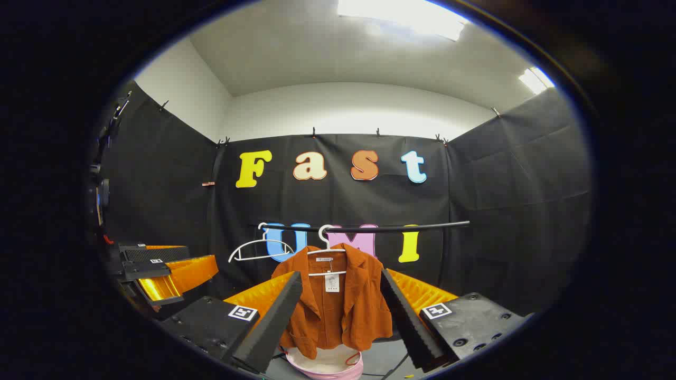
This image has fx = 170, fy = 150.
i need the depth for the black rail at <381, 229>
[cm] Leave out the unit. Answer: 44.4
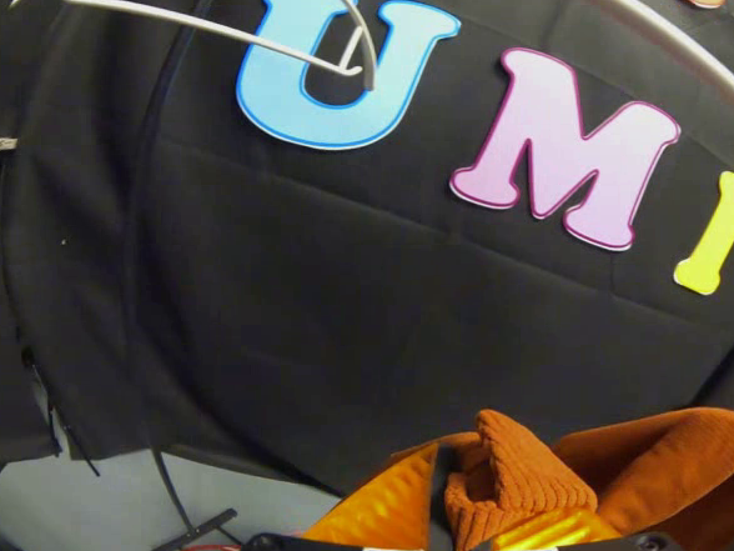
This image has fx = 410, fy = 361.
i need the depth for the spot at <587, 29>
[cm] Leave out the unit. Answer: 46.0
